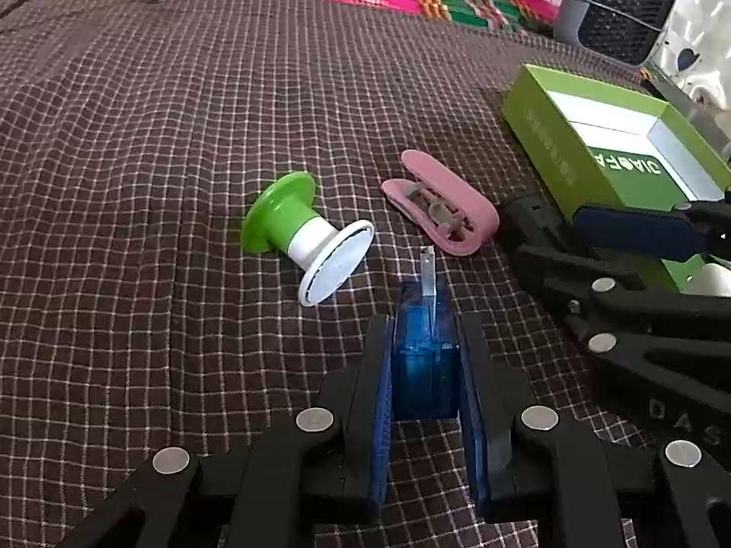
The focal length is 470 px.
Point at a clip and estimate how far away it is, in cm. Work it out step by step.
Position in the image: (456, 216)
Endpoints: (421, 227), (460, 178)
Span in pixels = √((460 − 421)² + (227 − 178)²) = 63 px
Physical span ≈ 2.5 cm
Distance = focal length × physical span ÷ span in pixels = 470 × 2.5 ÷ 63 = 18.7 cm
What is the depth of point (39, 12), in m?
0.218
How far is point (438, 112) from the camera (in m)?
0.266
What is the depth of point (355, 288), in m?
0.162
